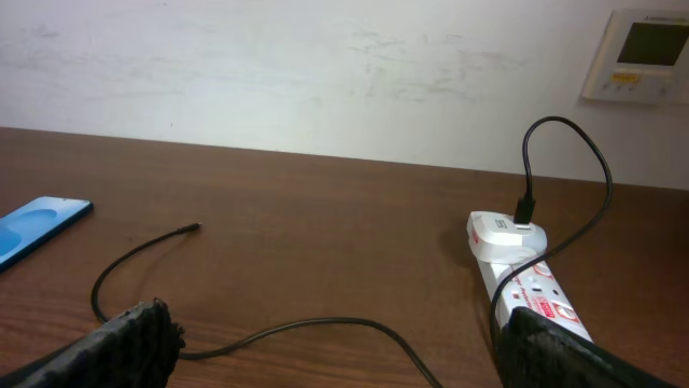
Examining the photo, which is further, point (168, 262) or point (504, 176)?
point (504, 176)

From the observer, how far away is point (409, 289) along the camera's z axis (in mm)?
350

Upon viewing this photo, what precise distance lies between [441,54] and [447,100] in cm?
7.3

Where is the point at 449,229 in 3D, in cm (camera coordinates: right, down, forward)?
(14.0, 4.7, 45.2)

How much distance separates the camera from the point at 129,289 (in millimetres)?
328

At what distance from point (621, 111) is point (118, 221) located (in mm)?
747

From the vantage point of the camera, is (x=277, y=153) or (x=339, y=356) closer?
(x=339, y=356)

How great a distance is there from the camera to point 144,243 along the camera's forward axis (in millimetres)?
389

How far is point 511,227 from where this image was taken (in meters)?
0.353

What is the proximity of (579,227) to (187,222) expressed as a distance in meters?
0.515

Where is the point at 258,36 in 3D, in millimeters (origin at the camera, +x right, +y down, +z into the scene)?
(-130, -247, 548)

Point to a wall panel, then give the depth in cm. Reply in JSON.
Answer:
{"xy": [646, 54], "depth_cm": 50.3}

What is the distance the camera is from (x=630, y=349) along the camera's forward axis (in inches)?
11.87

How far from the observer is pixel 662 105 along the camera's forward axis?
54.1 cm

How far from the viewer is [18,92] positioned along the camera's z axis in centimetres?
62.9

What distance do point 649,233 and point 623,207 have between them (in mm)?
71

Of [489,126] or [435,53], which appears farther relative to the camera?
[489,126]

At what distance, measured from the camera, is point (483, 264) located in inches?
14.29
